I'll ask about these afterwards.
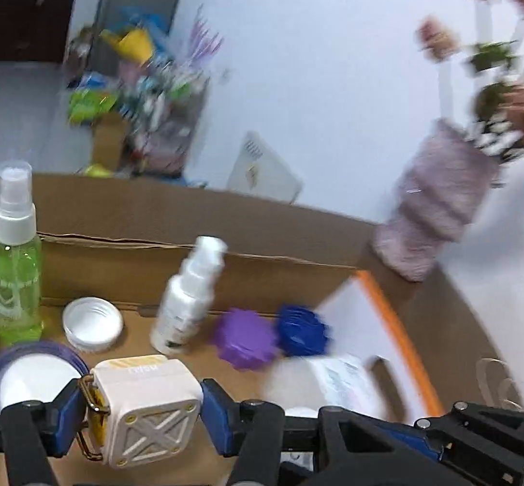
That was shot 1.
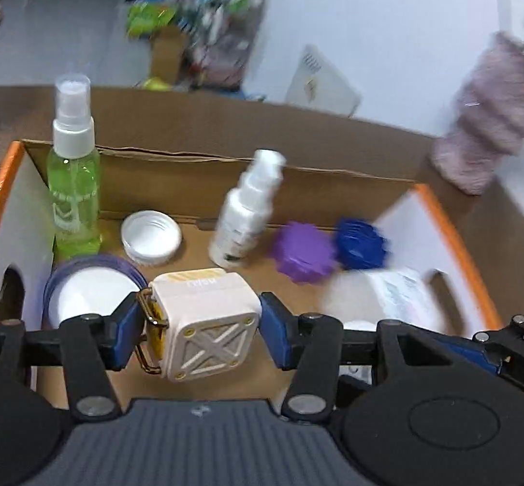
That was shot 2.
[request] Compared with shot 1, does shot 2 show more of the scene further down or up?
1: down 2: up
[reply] 1
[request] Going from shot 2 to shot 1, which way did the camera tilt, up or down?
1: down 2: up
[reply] 2
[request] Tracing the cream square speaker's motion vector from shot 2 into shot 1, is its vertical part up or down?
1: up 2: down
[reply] 2
